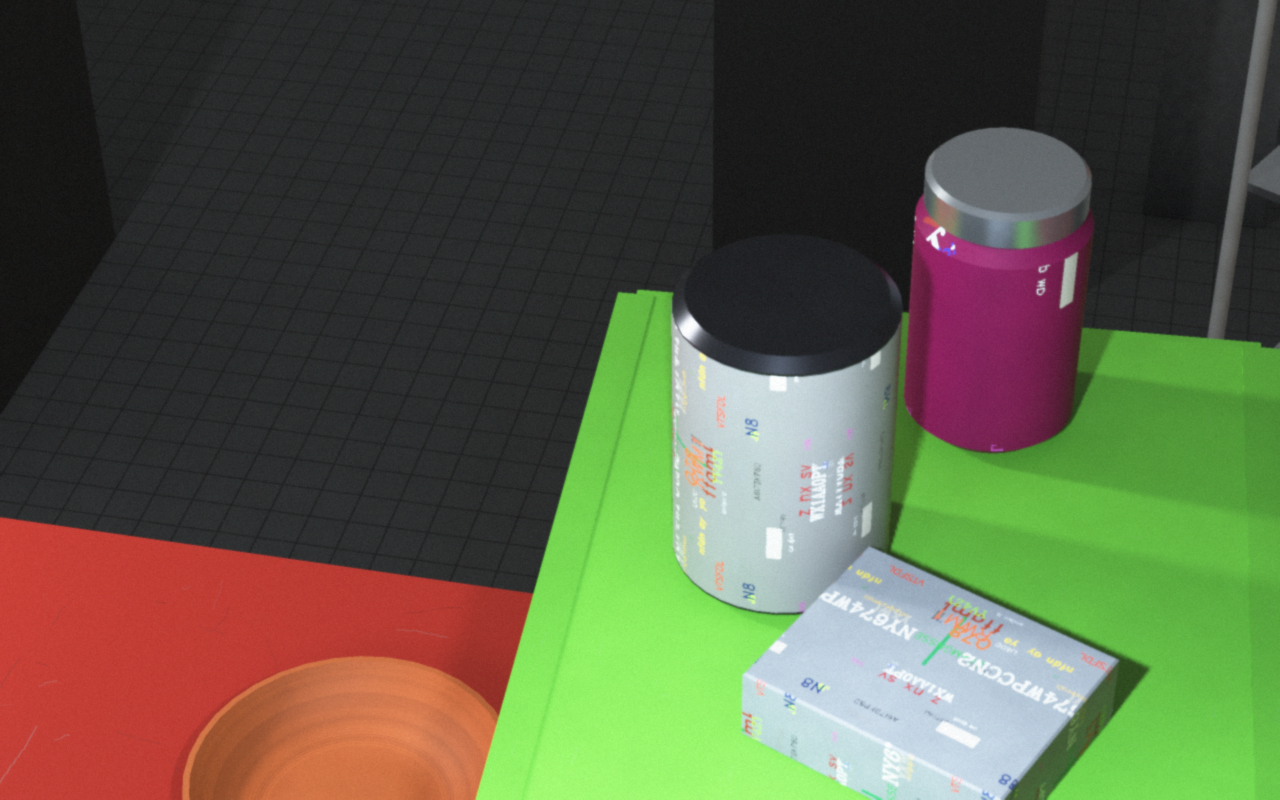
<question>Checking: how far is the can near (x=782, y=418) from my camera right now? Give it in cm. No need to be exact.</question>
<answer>82 cm</answer>
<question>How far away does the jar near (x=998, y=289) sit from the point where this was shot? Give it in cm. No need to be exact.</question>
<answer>90 cm</answer>
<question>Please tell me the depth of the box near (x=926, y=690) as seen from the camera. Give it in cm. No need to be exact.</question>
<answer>82 cm</answer>
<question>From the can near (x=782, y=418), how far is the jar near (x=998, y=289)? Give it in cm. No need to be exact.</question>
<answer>11 cm</answer>
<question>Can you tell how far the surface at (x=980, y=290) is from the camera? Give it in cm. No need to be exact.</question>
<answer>90 cm</answer>
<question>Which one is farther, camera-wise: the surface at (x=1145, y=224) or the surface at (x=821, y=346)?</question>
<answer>the surface at (x=1145, y=224)</answer>
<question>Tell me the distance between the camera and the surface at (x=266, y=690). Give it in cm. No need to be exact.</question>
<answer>124 cm</answer>
